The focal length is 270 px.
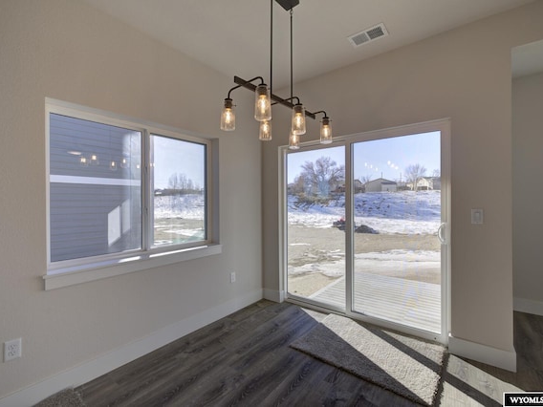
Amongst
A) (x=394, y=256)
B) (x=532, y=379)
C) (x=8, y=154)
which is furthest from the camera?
(x=394, y=256)

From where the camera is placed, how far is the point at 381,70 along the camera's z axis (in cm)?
279

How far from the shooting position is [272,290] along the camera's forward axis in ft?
12.0

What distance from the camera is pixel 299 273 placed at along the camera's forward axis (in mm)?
3567

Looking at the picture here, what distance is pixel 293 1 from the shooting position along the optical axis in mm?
1951

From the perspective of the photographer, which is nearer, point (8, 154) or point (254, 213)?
point (8, 154)

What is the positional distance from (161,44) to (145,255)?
201 centimetres

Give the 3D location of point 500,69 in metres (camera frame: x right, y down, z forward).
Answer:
(1.87, -1.10, 2.22)

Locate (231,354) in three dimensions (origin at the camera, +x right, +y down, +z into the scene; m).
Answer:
(-0.36, 1.36, 2.37)

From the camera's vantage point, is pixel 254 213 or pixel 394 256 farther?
pixel 254 213

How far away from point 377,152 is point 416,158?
39 cm

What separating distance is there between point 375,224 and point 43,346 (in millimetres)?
3044

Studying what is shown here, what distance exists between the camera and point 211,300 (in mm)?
3002

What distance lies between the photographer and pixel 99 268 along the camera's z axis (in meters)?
2.07

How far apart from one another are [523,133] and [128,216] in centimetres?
450

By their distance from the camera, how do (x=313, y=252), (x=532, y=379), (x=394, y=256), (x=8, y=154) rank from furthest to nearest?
(x=313, y=252)
(x=394, y=256)
(x=532, y=379)
(x=8, y=154)

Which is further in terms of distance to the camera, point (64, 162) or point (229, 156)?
point (229, 156)

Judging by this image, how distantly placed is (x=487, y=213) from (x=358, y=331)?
161cm

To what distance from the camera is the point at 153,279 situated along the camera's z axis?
246 cm

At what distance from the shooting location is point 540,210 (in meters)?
3.16

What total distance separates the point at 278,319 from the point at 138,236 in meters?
1.79

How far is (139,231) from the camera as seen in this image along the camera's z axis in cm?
254

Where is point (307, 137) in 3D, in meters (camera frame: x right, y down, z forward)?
(0.44, -0.82, 3.30)
